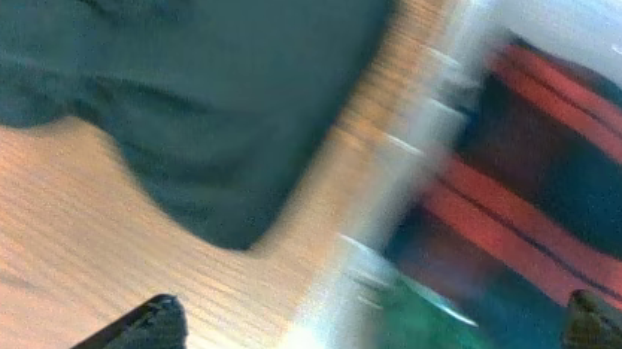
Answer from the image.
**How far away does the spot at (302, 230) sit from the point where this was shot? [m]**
0.350 metres

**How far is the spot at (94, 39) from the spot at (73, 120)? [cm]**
7.3 centimetres

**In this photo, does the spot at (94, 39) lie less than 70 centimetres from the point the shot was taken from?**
Yes

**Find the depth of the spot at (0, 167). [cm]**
37.1 centimetres

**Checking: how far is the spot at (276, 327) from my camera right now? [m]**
0.336 metres

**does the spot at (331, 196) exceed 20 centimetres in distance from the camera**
Yes

